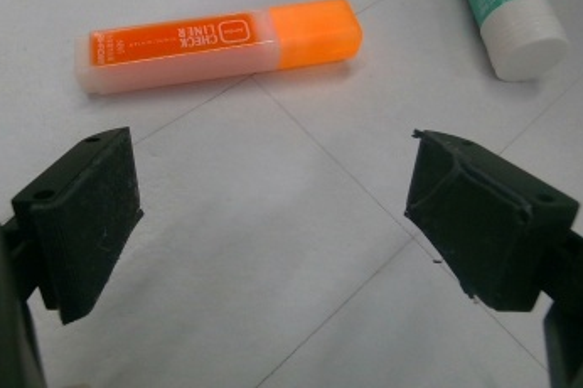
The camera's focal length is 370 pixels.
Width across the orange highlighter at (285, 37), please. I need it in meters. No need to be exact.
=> ~0.02 meters.
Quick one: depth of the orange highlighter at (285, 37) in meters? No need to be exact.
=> ~0.15 meters.
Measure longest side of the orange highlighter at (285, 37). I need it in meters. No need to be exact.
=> ~0.11 meters.
